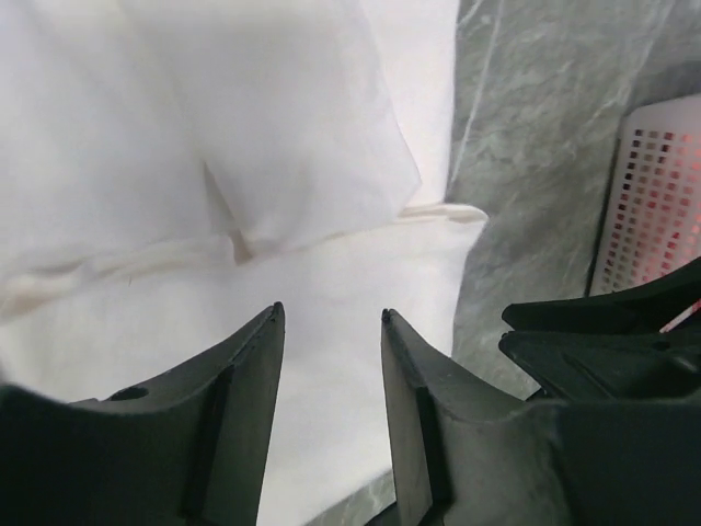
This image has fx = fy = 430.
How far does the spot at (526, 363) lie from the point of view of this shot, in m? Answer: approximately 0.25 m
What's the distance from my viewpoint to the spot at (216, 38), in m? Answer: approximately 0.18 m
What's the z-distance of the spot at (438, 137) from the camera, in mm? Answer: approximately 272 mm
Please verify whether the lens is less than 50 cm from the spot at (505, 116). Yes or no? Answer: yes
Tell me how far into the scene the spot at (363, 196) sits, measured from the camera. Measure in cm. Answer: approximately 25 cm
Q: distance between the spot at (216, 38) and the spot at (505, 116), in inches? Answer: approximately 8 in
